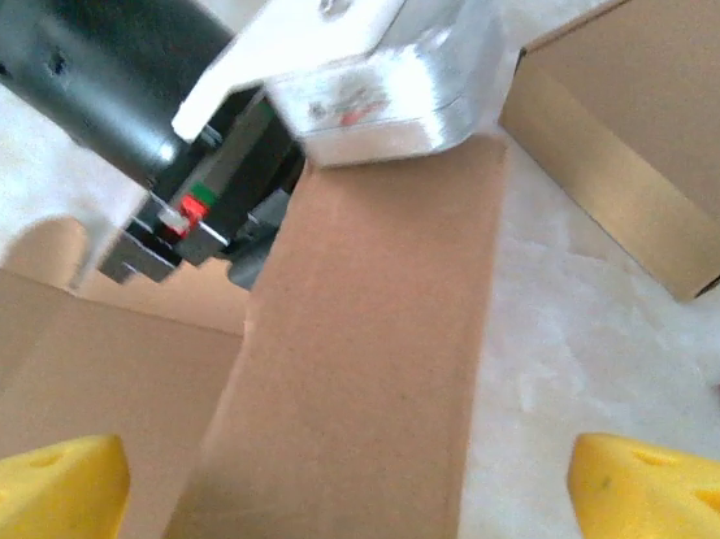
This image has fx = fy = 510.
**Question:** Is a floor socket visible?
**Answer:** No

**Question:** Is the folded box seen at (x=659, y=120) nearer than 600 mm to the camera or not? Not visible? Then just say "NOT_FOUND".
**Answer:** Yes

